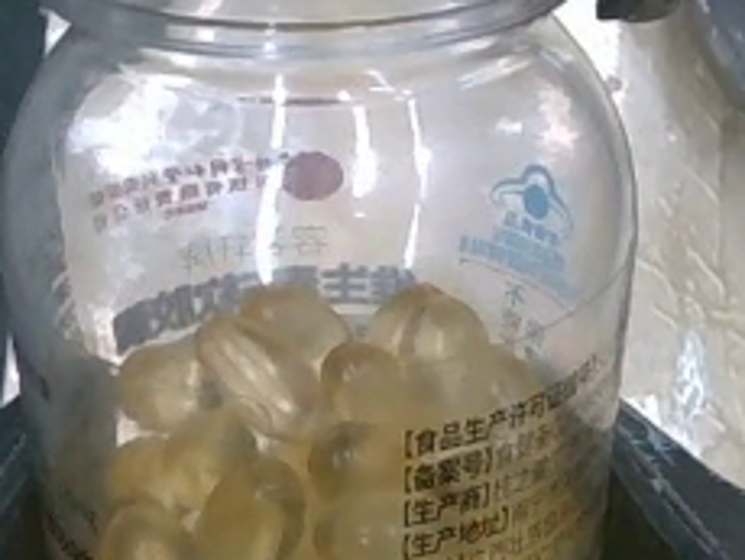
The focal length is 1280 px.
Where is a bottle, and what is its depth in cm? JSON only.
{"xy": [322, 176], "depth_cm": 8.5}
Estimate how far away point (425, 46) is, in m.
0.083
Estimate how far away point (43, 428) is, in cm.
10.2
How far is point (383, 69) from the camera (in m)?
0.083
